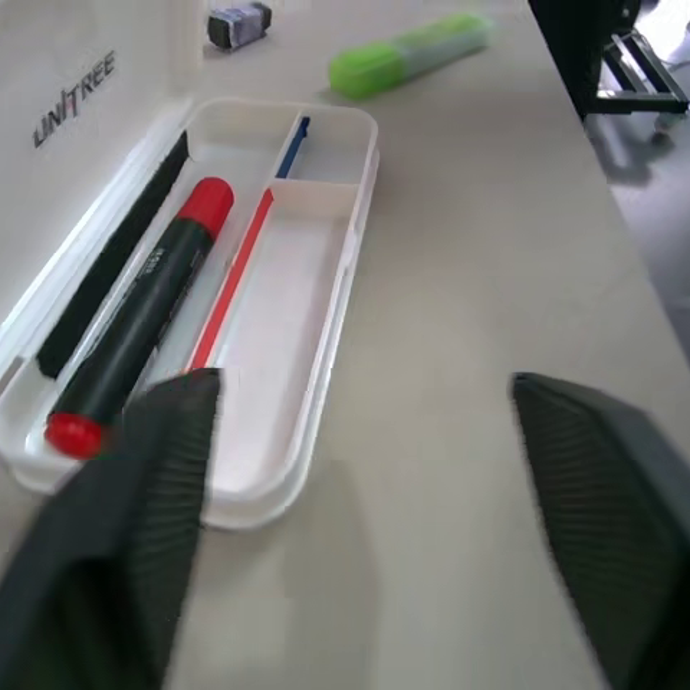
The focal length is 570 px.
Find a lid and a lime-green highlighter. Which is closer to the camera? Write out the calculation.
Lid: pixel (29, 115), depth ~ 14.3 cm
Lime-green highlighter: pixel (380, 65), depth ~ 27.5 cm
Depths: 14.3 < 27.5
Closer: lid
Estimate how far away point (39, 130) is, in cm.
15.0
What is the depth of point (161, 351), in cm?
17.6
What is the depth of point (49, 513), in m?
0.065
